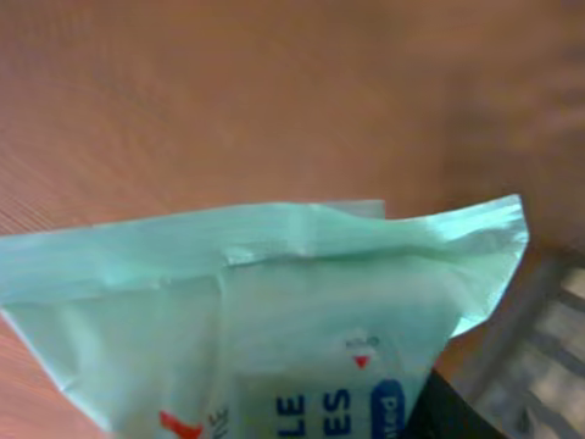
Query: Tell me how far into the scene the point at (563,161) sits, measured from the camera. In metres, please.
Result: Roughly 0.275 m
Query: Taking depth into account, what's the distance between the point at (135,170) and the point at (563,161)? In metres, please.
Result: Roughly 0.289 m
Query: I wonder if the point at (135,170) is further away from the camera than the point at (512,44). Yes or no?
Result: No
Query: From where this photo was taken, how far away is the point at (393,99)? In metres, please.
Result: Roughly 0.232 m
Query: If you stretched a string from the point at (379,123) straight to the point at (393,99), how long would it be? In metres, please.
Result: Roughly 0.016 m
